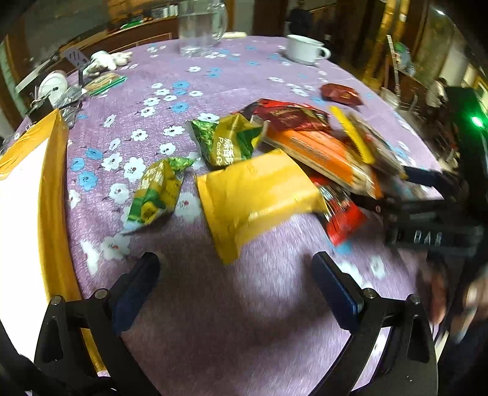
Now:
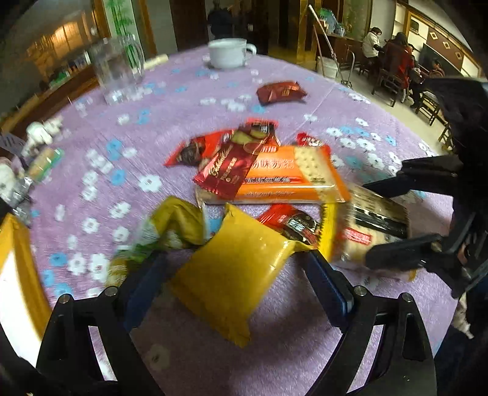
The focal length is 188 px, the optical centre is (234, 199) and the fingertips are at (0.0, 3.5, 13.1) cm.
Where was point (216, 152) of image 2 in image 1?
[279, 106]
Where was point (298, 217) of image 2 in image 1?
[329, 187]
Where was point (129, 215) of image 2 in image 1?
[181, 136]
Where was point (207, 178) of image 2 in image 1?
[268, 113]
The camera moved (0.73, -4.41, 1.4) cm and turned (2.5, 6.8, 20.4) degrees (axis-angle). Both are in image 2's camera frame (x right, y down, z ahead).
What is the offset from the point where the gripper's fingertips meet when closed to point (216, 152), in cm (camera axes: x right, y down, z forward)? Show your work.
Match in image 1: (279, 106)
Lens distortion: too large to triangulate
Depth ≈ 14.9 cm
Right of the camera ≈ -1.5 cm
Down from the camera ≈ -3.9 cm
From the fingertips = (right, down, depth) - fingertips = (-1.5, -3.9, 14.9) - (0.0, 3.5, 13.1) = (-1.5, -7.4, 1.8) cm
Would the fingertips close on that exact spot? no
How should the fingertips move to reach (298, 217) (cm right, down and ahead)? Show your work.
Match in image 1: (329, 187)
Lens distortion: too large to triangulate
Depth ≈ 13.1 cm
Right of the camera ≈ 4.7 cm
Down from the camera ≈ 1.3 cm
From the fingertips = (right, down, depth) - fingertips = (4.7, 1.3, 13.1) - (0.0, 3.5, 13.1) = (4.7, -2.2, 0.0) cm
Would the fingertips close on that exact spot? no
